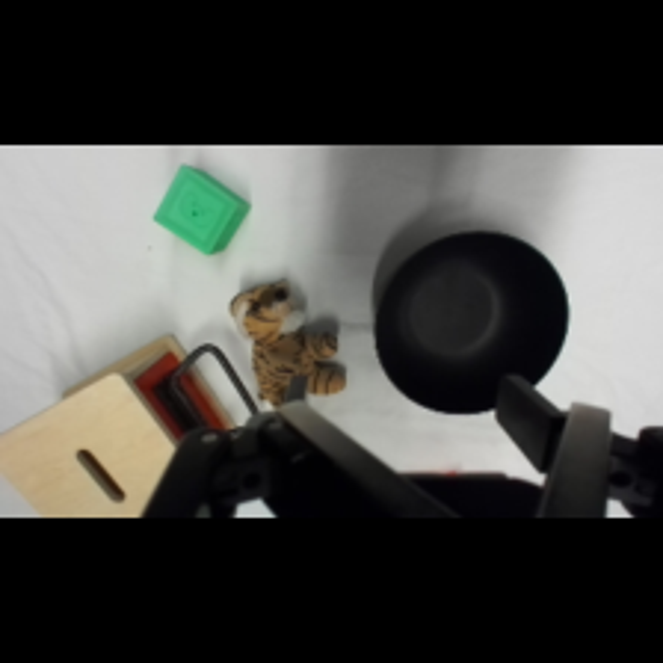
true width of the black bowl at 472,312 (m) ... 0.177
sensor-to-black bowl at 472,312 distance (m) ... 0.390
the green block at 196,208 camera range (m) ... 0.321
the tiger-striped soft toy at 264,315 distance from viewpoint (m) ... 0.348
